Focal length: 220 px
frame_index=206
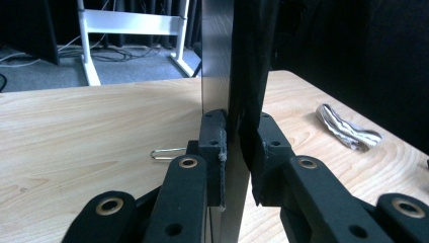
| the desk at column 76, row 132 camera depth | 30 cm. |
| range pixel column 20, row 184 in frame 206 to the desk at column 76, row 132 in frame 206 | 9 cm. |
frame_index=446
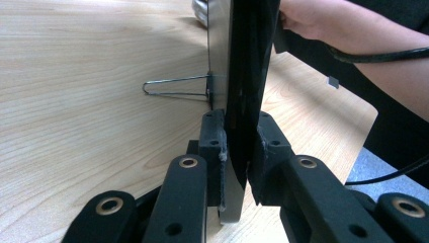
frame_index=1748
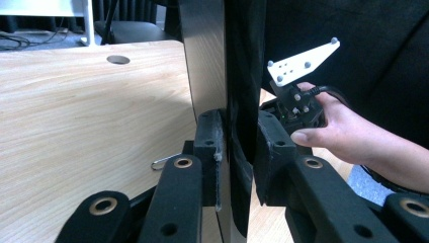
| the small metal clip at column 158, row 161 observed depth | 30 cm. |
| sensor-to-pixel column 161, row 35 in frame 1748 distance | 119 cm. |
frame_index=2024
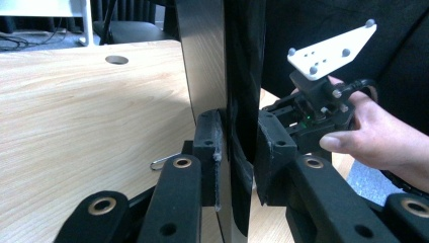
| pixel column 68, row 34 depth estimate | 186 cm. |
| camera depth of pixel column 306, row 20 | 115 cm. |
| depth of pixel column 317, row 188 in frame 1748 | 6 cm. |
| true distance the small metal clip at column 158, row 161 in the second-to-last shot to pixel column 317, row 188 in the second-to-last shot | 26 cm. |
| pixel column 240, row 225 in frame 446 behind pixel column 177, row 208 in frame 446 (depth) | 10 cm. |
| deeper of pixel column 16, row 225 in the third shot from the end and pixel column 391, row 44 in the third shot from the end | Pixel column 391, row 44 in the third shot from the end. |
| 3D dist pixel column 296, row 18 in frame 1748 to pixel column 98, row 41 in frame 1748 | 153 cm. |
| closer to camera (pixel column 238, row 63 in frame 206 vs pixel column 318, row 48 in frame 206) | Pixel column 238, row 63 in frame 206. |
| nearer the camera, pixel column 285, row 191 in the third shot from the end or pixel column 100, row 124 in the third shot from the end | Pixel column 285, row 191 in the third shot from the end. |
